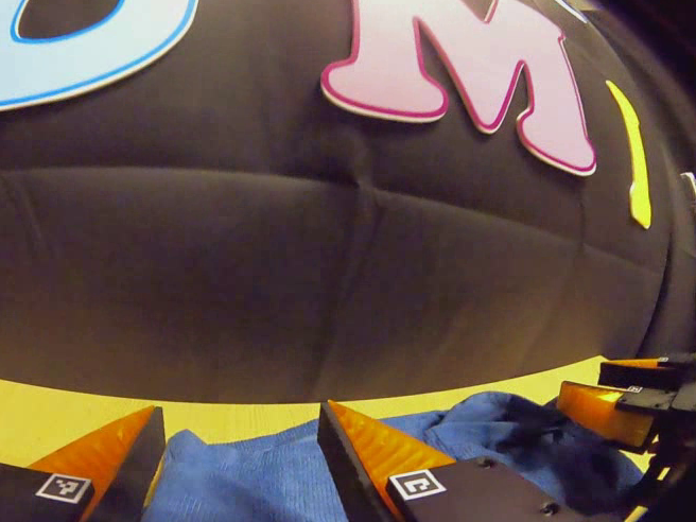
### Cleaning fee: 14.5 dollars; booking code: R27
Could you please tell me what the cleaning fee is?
14.5 dollars

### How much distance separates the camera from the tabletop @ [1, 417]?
6.2 in

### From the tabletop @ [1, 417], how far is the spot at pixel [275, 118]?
16.0 in

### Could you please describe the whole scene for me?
Grippers with orange fingers and small black-and-white markers are near a crumpled blue cloth on a yellowish wooden table. Behind the table hangs a dark fabric backdrop. Colourful letter shapes, including a pink M and part of a light blue letter, are attached to it.

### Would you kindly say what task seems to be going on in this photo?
Two grippers seem to be handling a blue cloth on a table, perhaps to fold or straighten it.

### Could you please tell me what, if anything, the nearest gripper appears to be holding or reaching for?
Nothing clearly gripped; open fingers at a blue cloth

